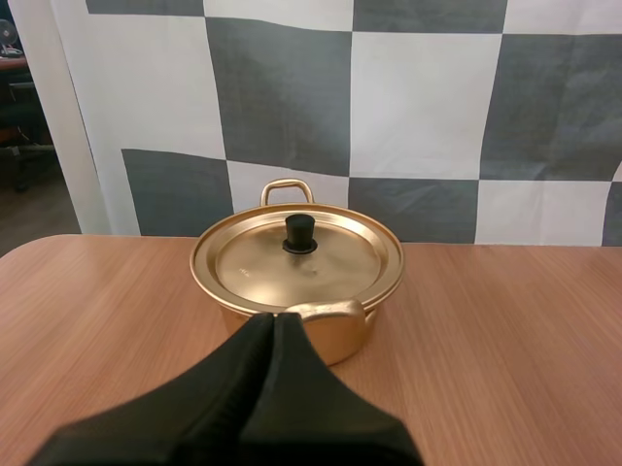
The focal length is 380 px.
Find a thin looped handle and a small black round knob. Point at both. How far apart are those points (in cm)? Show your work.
Thin looped handle: pixel (288, 183), depth ≈ 40.0 cm
Small black round knob: pixel (299, 235), depth ≈ 30.9 cm
Difference across the image ≈ 5.6 cm
Depth difference = 40.0 - 30.9 = 9.1 cm
Total distance = √(difference across the image² + depth difference²) = √(5.6² + 9.1²) = 10.7 cm
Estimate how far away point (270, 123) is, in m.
0.45
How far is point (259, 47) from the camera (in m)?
0.42
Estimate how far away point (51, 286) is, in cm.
38.0
